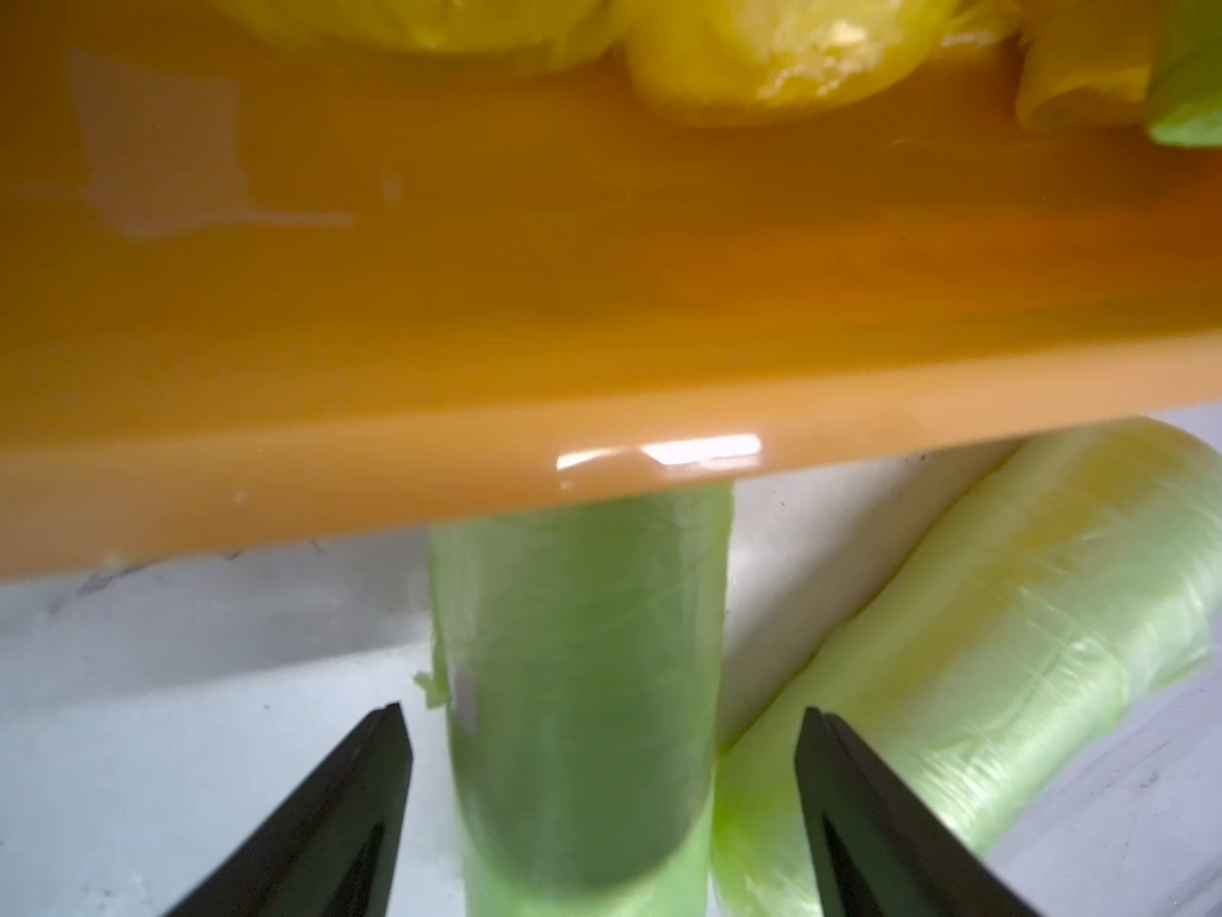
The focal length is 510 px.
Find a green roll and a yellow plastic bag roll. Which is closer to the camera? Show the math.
Green roll: at (1055, 600), depth ~ 10.9 cm
Yellow plastic bag roll: at (728, 62), depth ~ 6.7 cm
Depths: 6.7 < 10.9
Closer: yellow plastic bag roll
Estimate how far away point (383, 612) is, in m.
0.108
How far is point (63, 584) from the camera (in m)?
0.092
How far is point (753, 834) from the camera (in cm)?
11.2
